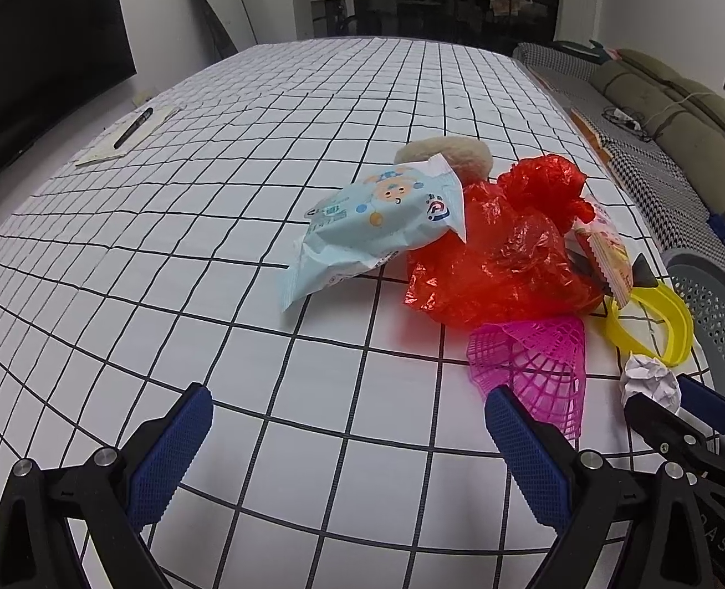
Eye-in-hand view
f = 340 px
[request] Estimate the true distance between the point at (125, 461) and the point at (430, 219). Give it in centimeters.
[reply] around 15.0 cm
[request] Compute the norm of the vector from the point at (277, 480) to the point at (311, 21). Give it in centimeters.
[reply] around 281.7 cm
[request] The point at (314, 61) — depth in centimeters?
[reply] around 60.5 cm
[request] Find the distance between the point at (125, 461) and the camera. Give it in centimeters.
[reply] around 6.1 cm
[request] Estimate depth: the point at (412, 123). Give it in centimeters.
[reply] around 35.7 cm
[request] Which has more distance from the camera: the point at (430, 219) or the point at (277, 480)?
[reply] the point at (430, 219)
